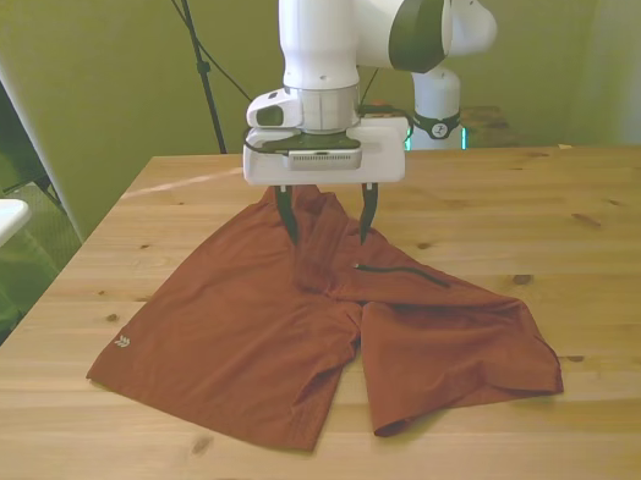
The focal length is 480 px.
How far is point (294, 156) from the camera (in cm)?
58.1
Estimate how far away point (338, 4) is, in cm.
49.1
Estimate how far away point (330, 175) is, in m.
0.593
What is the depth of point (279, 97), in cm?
55.5
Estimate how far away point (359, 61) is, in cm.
59.2
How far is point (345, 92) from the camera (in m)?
0.533
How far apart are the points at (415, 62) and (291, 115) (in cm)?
15.5
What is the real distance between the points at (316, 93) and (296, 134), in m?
0.066
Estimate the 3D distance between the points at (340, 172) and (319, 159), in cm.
3.1
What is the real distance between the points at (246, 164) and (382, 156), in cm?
16.5
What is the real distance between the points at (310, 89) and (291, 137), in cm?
6.6
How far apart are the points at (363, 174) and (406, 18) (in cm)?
18.8
